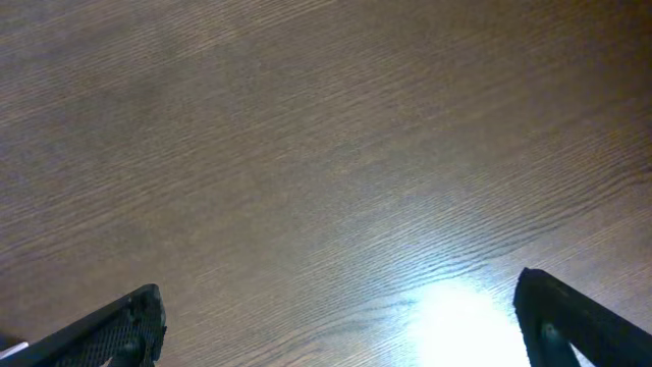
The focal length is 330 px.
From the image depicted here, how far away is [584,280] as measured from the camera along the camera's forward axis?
0.327 m

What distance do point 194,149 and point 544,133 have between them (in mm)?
326

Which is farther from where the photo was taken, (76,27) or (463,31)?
(463,31)

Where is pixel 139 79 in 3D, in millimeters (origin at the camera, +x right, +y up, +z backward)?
(-149, 84, -266)

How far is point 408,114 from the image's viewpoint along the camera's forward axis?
0.299 meters

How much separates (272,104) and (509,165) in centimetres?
23.0

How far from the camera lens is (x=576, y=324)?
65 millimetres

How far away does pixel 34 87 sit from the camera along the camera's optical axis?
25.5 centimetres

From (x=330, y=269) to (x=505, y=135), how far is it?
208 millimetres

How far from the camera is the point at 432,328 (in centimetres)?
30.4

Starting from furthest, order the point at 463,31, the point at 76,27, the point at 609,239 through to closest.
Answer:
1. the point at 609,239
2. the point at 463,31
3. the point at 76,27

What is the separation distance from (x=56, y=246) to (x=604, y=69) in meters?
0.524

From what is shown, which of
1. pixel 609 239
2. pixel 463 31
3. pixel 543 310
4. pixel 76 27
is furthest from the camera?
pixel 609 239

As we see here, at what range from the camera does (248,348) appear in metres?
0.280

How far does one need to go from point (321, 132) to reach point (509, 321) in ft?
0.836

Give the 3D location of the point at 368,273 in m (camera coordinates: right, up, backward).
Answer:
(0.040, -0.081, -0.295)

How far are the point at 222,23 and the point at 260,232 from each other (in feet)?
0.586

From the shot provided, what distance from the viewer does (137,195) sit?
0.874ft

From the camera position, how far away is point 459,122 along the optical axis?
30.7 cm

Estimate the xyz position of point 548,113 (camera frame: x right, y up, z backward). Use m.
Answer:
(0.220, 0.067, -0.320)

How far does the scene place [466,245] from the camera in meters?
0.308

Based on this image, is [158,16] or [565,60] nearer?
[158,16]

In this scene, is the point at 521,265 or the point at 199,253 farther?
the point at 521,265
